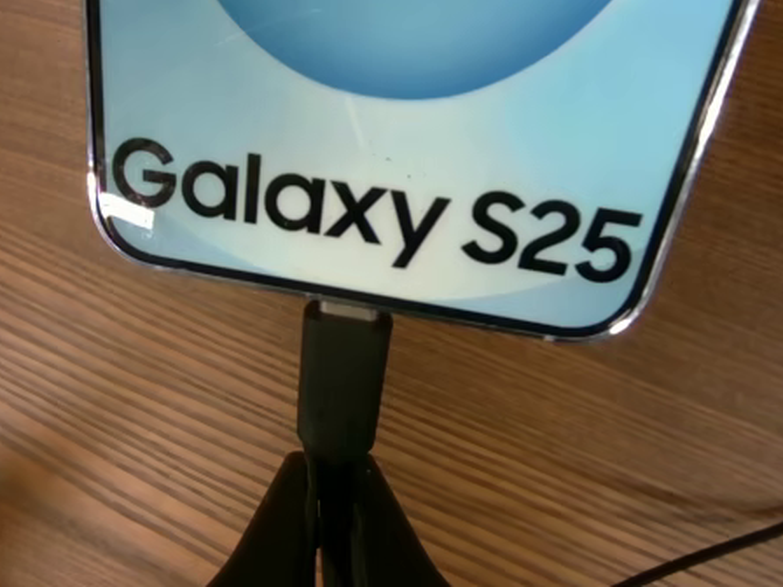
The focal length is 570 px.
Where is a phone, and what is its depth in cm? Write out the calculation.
Location: (401, 131)
Edges: (91, 148), (703, 148)
Size in the image = 703 - 91 = 612 px
Real size ≈ 7.2 cm
Distance from the camera = focal length · real size / size in the image = 570 · 7.2 / 612 = 6.7 cm
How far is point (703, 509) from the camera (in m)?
0.222
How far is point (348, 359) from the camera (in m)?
0.082
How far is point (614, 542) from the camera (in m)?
0.231
